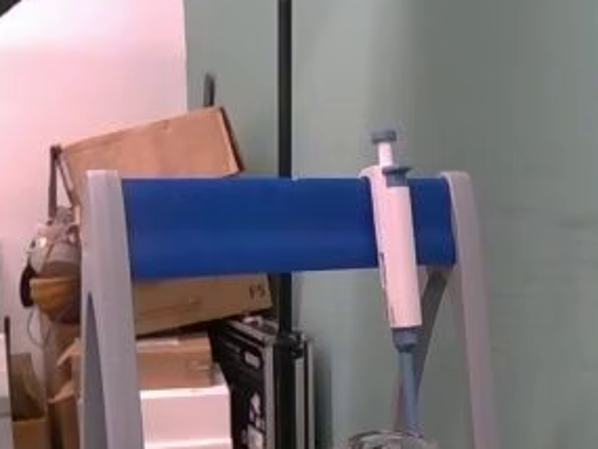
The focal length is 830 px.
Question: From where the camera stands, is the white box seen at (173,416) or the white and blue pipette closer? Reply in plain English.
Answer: The white and blue pipette, by the look of it.

